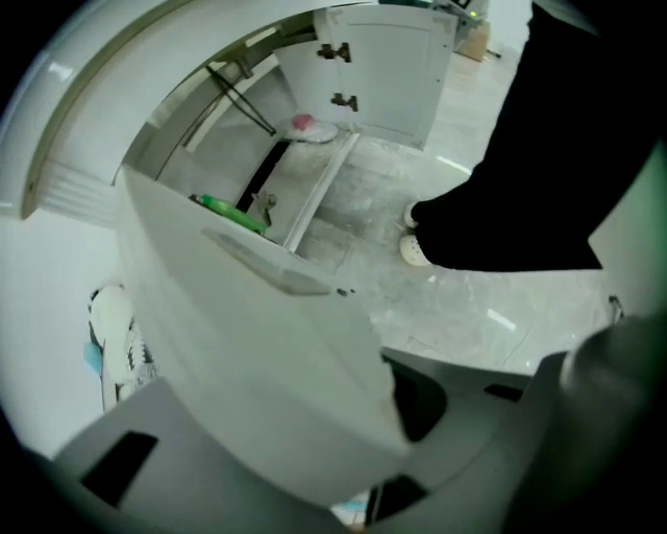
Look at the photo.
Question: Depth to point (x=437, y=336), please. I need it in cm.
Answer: 56.5 cm

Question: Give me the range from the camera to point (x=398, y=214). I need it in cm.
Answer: 65.9 cm

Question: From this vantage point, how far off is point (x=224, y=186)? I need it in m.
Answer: 0.591 m

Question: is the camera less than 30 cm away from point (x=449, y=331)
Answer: no

